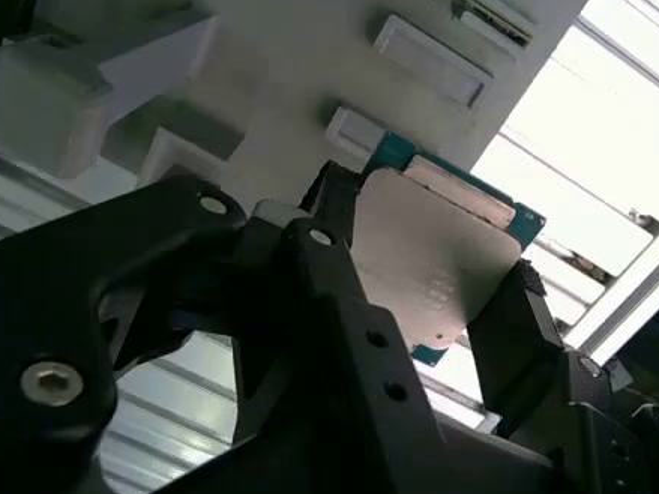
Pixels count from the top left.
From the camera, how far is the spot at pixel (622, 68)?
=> 11.0 in.
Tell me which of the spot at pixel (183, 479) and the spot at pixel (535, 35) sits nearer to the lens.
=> The spot at pixel (183, 479).
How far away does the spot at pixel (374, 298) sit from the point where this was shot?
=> 6.0 in.
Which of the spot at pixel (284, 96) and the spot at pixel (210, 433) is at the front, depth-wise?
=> The spot at pixel (284, 96).
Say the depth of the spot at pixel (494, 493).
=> 3.1 in.
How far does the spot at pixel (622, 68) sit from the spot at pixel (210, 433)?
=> 13.4 in.
